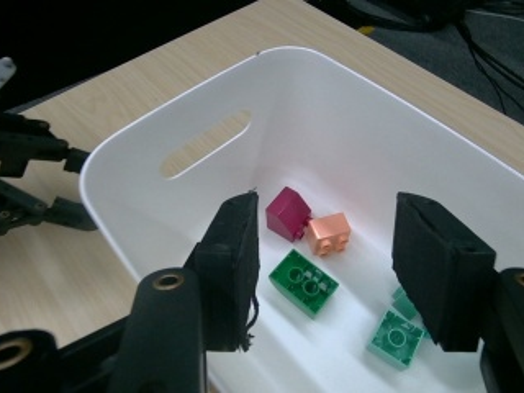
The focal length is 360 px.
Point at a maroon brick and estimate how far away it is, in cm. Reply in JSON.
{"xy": [289, 212], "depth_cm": 31.0}
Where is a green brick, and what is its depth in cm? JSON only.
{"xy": [303, 280], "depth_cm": 28.5}
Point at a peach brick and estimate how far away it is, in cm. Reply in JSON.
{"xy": [328, 234], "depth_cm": 29.5}
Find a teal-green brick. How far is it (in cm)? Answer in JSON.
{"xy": [395, 338], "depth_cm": 27.5}
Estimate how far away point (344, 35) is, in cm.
51.9
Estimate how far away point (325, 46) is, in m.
0.50
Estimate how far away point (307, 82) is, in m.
0.27
